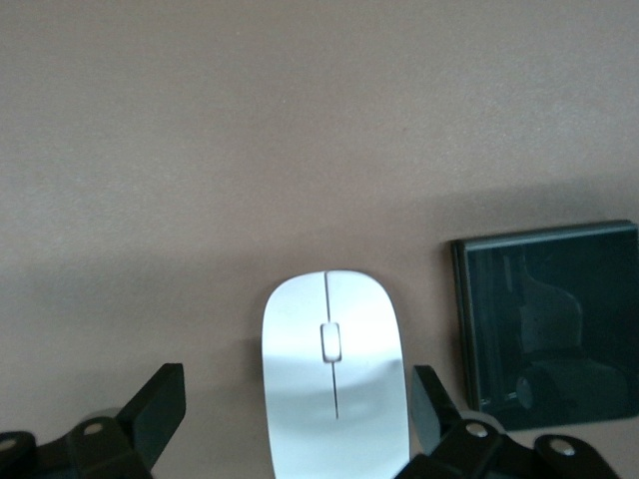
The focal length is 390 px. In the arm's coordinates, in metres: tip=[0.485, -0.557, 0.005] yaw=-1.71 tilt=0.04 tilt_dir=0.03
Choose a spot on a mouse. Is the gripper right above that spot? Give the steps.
Mouse: pixel (335, 374)
Spot straight below the gripper: (298, 390)
Offset right in the picture ≈ 0.016 m
Offset up in the picture ≈ 0.011 m
Picture right, in the arm's axes = (cos(yaw), sin(yaw)) = (cos(-1.71), sin(-1.71)) = (-0.139, -0.990)
Picture up, in the arm's axes = (-sin(yaw), cos(yaw)) = (0.990, -0.139)
Move = offset right · picture right + offset up · picture up = 0.016 · (-0.139, -0.990) + 0.011 · (0.990, -0.139) = (0.009, -0.017) m
New position = tip + move = (0.485, -0.557) + (0.009, -0.017) = (0.494, -0.574) m
Length of the move = √(0.009² + (-0.017)²) = 0.019 m
Lined up (within 0.02 m)? 0.019 < 0.02, so yes
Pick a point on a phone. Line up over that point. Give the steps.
Phone: pixel (549, 321)
Spot straight below the gripper: (298, 390)
Offset right in the picture ≈ 0.105 m
Offset up in the picture ≈ 0.028 m
Picture right, in the arm's axes = (cos(yaw), sin(yaw)) = (cos(-1.71), sin(-1.71)) = (-0.139, -0.990)
Picture up, in the arm's axes = (-sin(yaw), cos(yaw)) = (0.990, -0.139)
Move = offset right · picture right + offset up · picture up = 0.105 · (-0.139, -0.990) + 0.028 · (0.990, -0.139) = (0.013, -0.108) m
New position = tip + move = (0.485, -0.557) + (0.013, -0.108) = (0.498, -0.665) m
Length of the move = √(0.013² + (-0.108)²) = 0.109 m
Lined up already (within 0.02 m)? 0.109 ≥ 0.02, so no
